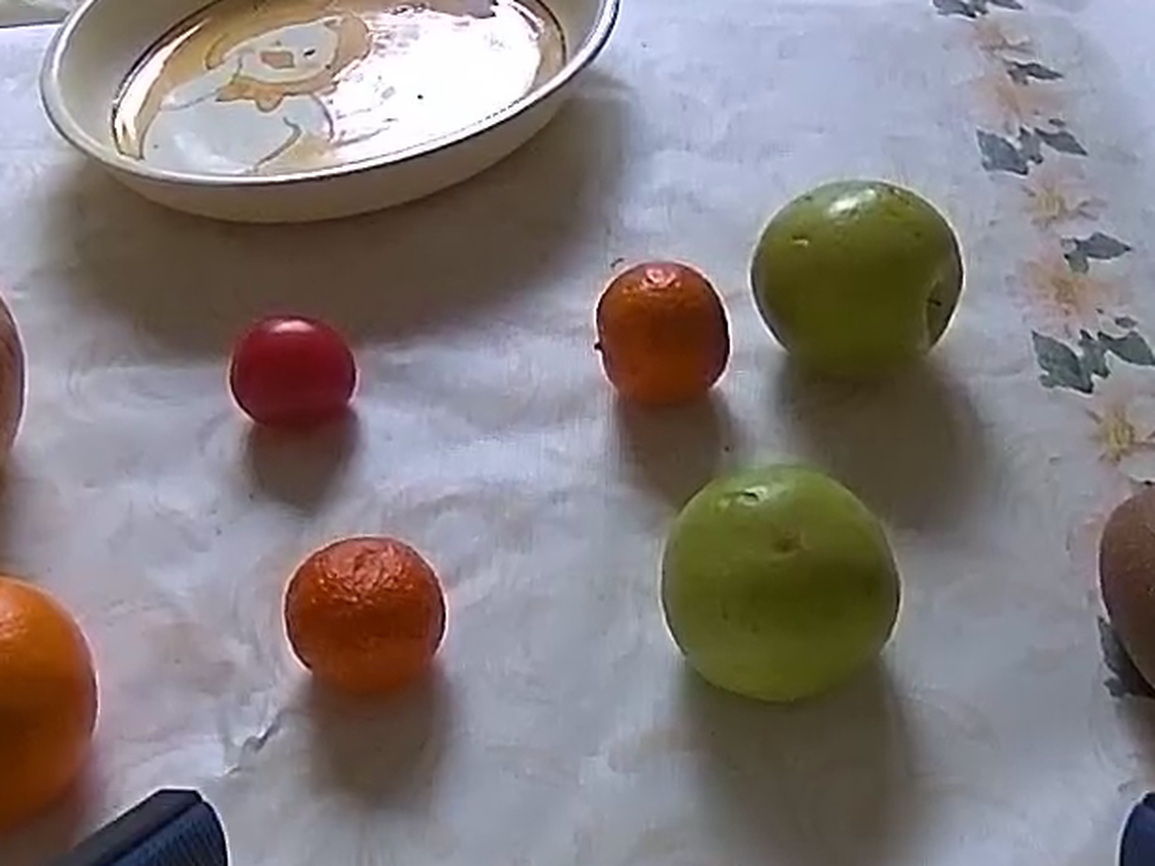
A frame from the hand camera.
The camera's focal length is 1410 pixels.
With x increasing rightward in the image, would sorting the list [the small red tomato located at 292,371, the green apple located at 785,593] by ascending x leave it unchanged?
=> Yes.
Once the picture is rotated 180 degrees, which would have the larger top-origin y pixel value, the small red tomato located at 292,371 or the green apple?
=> The small red tomato.
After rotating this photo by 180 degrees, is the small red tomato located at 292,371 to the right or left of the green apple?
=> Right.
